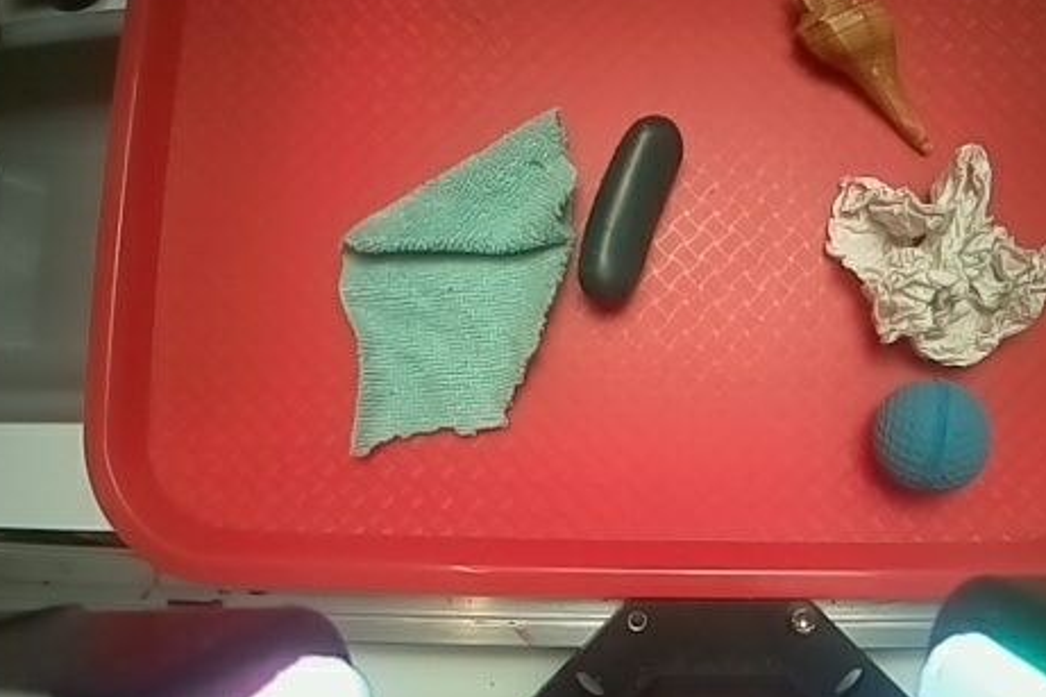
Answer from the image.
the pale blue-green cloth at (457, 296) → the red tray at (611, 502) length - 9.2cm
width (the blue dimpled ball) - 3.8cm
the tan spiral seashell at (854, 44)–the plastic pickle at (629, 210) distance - 10.1cm
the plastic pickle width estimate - 2.3cm
